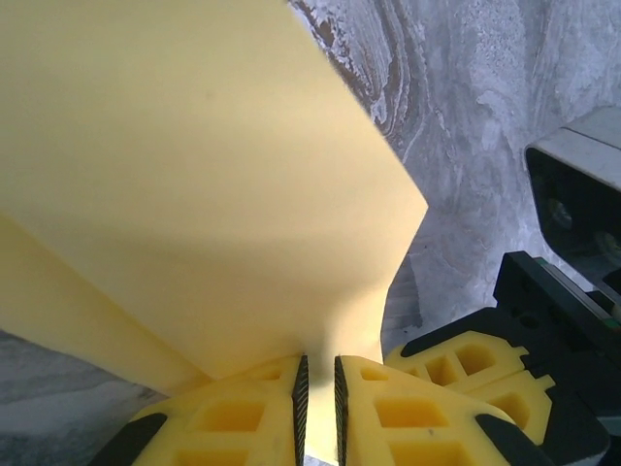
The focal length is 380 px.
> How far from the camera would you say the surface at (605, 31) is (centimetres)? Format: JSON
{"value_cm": 35.0}
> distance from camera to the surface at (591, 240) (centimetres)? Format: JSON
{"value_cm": 9.7}
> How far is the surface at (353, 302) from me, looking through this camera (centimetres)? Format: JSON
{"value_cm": 11.3}
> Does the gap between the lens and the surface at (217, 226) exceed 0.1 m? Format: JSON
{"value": false}
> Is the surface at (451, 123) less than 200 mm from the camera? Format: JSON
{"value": true}
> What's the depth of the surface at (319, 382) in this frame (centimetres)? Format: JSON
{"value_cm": 10.3}
